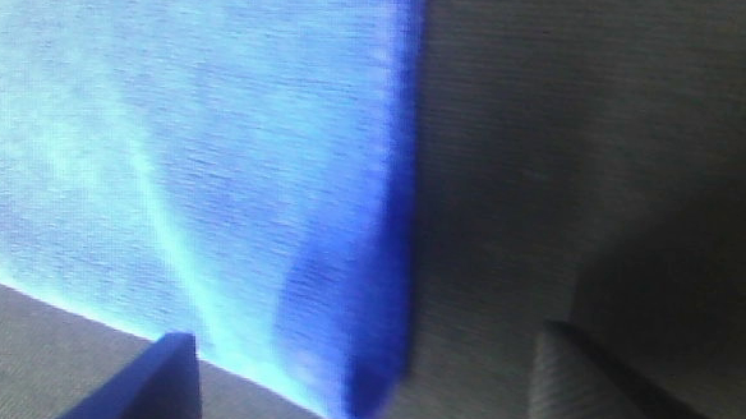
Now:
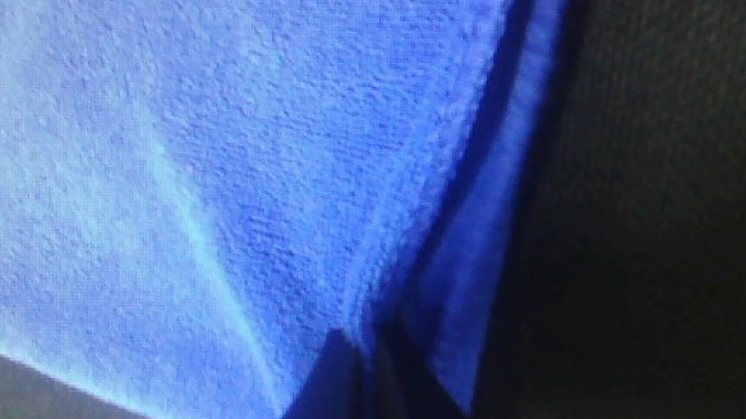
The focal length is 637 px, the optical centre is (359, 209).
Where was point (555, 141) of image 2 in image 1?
[421, 87]
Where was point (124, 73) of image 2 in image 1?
[96, 31]
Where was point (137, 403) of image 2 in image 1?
[104, 314]
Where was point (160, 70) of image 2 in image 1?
[125, 29]
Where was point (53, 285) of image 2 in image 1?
[34, 214]
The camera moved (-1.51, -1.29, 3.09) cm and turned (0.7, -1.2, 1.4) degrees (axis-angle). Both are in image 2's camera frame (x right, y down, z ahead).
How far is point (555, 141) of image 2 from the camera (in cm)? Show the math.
Same point in image 1: (421, 87)
Lens distortion: small
Corrected for the turn = (421, 87) rotated by (-0.7, 1.2, -1.4) degrees = (431, 93)
Disparity in x = 431 − 555 = -124 px
Pixels from centre = 431 − 359 = 72 px
Depth = (focal length × move right − pixels from centre × move ahead) ÷ disparity = (637 × (-1.51) − 72 × 3.09) ÷ (-124) = (-961.87 − 222.48) ÷ (-124) = -1184.35 ÷ (-124) = 9.6 cm
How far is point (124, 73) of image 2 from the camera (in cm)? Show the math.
Same point in image 1: (96, 31)
Lens distortion: small
Corrected for the turn = (96, 31) rotated by (-0.7, 1.2, -1.4) degrees = (108, 47)
Disparity in y = 47 − 73 = -26 px
Pixels from centre = 47 − 209 = -162 px
Depth = (focal length × move down − pixels from centre × move ahead) ÷ disparity = (637 × (-1.29) − (-162) × 3.09) ÷ (-26) = (-821.73 − (-500.58)) ÷ (-26) = -321.15 ÷ (-26) = 12.4 cm
